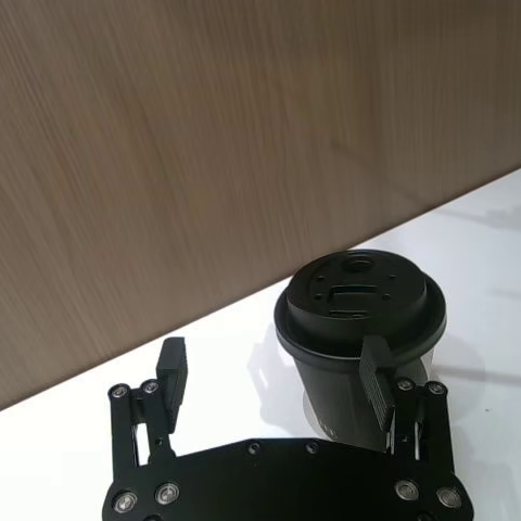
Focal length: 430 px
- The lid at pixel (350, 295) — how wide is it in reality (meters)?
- 0.082 m
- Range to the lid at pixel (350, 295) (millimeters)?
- 208 mm
